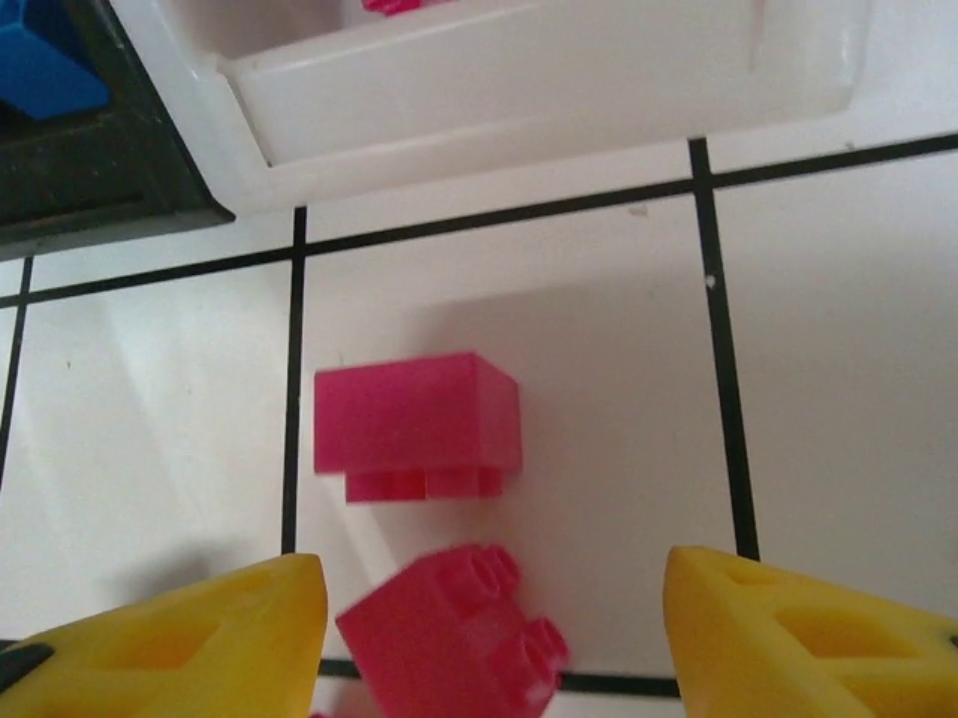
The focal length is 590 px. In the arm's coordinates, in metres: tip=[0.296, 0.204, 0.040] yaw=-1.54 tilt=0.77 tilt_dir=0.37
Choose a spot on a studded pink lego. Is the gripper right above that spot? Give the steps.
Studded pink lego: at (449, 628)
Spot straight below the gripper: (513, 576)
Error right in the image ≈ -0.006 m
Error up in the image ≈ -0.007 m
Image right, in the arm's axes = (cos(yaw), sin(yaw)) = (cos(-1.54), sin(-1.54)) = (0.031, -1.000)
Image up, in the arm's axes = (-sin(yaw), cos(yaw)) = (1.000, 0.031)
Move = error right · image right + error up · image up = -0.006 · (0.031, -1.000) + (-0.007) · (1.000, 0.031) = (-0.007, 0.006) m
Goal = tip + move = (0.296, 0.204) + (-0.007, 0.006) = (0.289, 0.210) m
Length of the move = √((-0.007)² + 0.006²) = 0.009 m
Lined up (within 0.02 m)? 0.009 < 0.02, so yes
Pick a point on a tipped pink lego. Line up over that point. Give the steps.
Tipped pink lego: at (419, 427)
Spot straight below the gripper: (513, 576)
Error right in the image ≈ -0.011 m
Error up in the image ≈ 0.025 m
Image right, in the arm's axes = (cos(yaw), sin(yaw)) = (cos(-1.54), sin(-1.54)) = (0.031, -1.000)
Image up, in the arm's axes = (-sin(yaw), cos(yaw)) = (1.000, 0.031)
Move = error right · image right + error up · image up = -0.011 · (0.031, -1.000) + 0.025 · (1.000, 0.031) = (0.025, 0.012) m
Goal = tip + move = (0.296, 0.204) + (0.025, 0.012) = (0.321, 0.216) m
Length of the move = √(0.025² + 0.012²) = 0.028 m
Lined up before the move (within 0.02 m)? 0.028 ≥ 0.02, so no
